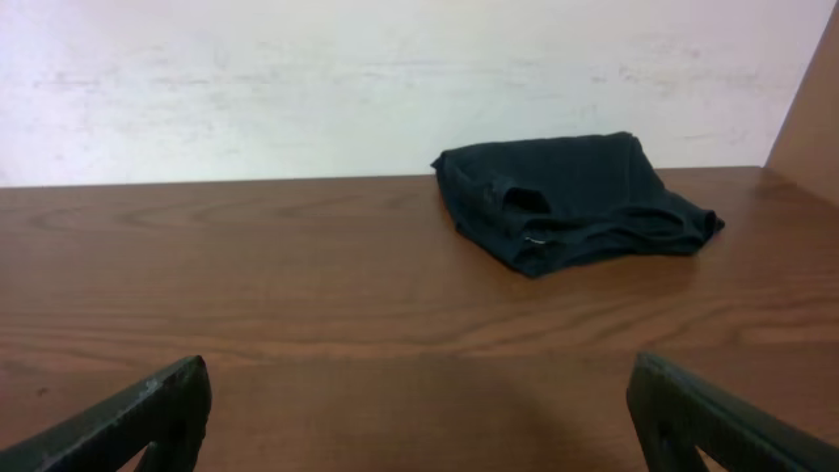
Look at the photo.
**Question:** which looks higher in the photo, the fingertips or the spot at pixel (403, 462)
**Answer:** the fingertips

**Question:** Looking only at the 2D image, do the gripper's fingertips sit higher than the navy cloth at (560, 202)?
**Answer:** no

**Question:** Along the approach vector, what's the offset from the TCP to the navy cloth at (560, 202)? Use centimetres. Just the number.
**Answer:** 36.9

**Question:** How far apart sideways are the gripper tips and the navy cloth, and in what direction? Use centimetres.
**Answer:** right: 15.6

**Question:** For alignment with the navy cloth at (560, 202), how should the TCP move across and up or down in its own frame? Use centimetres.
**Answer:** right: 15.6; down: 9.1

